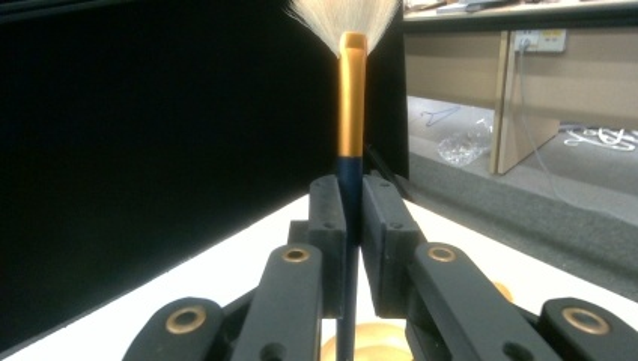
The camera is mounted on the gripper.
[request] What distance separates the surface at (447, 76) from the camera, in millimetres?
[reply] About 1622mm from the camera.
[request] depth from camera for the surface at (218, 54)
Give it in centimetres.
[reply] Its depth is about 59.4cm.
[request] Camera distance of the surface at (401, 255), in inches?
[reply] 2.9in from the camera.
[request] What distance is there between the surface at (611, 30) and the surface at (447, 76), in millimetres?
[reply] roughly 619mm
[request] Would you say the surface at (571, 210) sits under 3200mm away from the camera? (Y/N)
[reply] Y
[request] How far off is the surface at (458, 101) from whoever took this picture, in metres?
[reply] The surface at (458, 101) sits about 1.650m away.
